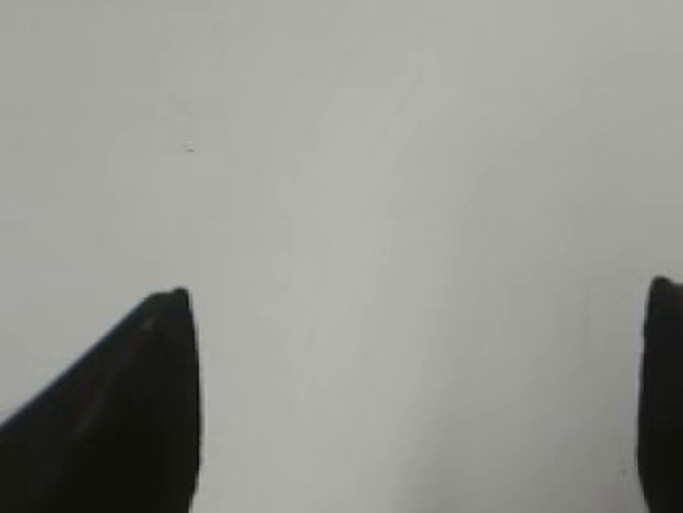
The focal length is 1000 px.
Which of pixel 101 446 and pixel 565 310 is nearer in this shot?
pixel 101 446

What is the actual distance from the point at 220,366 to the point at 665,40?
232 mm

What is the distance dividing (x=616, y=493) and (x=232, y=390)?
13.6 cm

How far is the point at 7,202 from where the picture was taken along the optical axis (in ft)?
1.376

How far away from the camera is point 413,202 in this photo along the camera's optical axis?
15.66 inches

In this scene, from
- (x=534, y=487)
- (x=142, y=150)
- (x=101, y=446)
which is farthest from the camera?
(x=142, y=150)

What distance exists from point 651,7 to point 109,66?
9.53 inches

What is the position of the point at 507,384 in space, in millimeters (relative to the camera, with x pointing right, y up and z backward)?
(59, -45, -358)

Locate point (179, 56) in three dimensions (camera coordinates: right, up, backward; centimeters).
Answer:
(-7.2, 8.9, -44.8)

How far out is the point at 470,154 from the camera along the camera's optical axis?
406 millimetres

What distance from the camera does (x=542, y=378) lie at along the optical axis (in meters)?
0.357

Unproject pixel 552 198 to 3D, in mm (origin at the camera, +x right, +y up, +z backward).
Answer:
(83, 23, -391)

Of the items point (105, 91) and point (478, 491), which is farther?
point (105, 91)

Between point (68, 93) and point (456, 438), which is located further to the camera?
point (68, 93)

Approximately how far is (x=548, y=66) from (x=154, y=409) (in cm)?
34.9

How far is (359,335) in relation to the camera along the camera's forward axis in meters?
0.374

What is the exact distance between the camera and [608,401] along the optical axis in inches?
13.82

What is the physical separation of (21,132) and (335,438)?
0.629 ft

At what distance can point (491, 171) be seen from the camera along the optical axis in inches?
15.78

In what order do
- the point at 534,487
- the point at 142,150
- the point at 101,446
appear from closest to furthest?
the point at 101,446 → the point at 534,487 → the point at 142,150

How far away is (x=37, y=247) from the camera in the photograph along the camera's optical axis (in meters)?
0.407

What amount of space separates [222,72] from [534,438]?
0.677 feet

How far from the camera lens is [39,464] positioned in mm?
86
